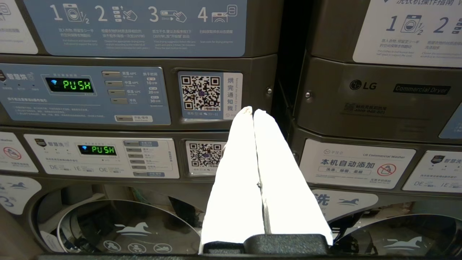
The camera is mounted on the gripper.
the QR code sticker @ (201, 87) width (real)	6.2 centimeters
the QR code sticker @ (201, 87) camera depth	37.7 centimeters
